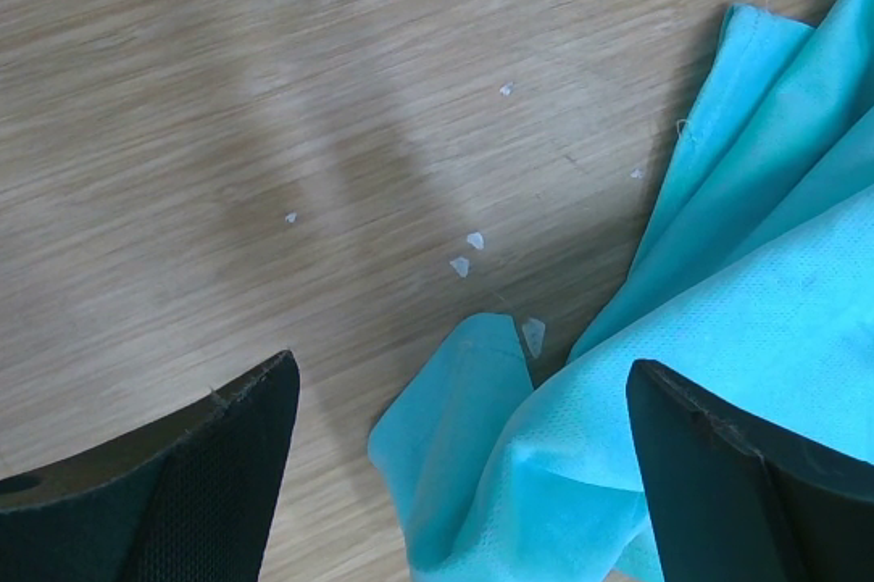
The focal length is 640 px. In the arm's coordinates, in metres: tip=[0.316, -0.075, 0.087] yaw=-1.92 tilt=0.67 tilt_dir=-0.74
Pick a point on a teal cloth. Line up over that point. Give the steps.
Teal cloth: pixel (811, 278)
Spot straight below the gripper: (405, 289)
Gap right in the image ≈ 0.114 m
Gap up in the image ≈ 0.011 m
Image right, in the arm's axes = (cos(yaw), sin(yaw)) = (cos(-1.92), sin(-1.92)) = (-0.342, -0.940)
Image up, in the arm's axes = (-sin(yaw), cos(yaw)) = (0.940, -0.342)
Move = gap right × image right + gap up × image up = 0.114 × (-0.342, -0.940) + 0.011 × (0.940, -0.342) = (-0.029, -0.111) m
Goal = tip + move = (0.316, -0.075) + (-0.029, -0.111) = (0.287, -0.186) m
Length of the move = √((-0.029)² + (-0.111)²) = 0.115 m
Lined up before the move (within 0.02 m)? 0.115 ≥ 0.02, so no
